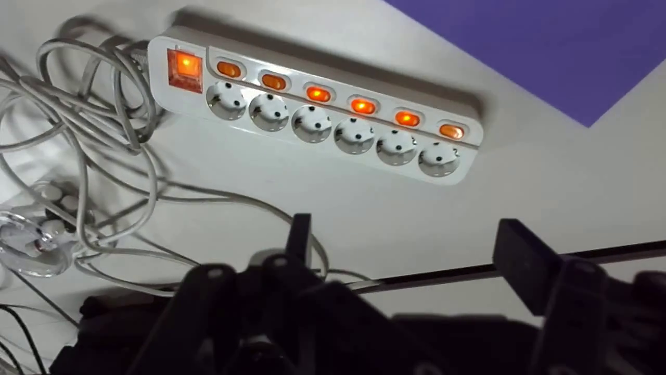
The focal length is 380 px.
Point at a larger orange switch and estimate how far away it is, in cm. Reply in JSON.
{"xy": [184, 70], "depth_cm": 34.2}
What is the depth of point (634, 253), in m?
0.45
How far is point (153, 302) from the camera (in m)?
0.62
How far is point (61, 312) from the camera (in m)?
0.67
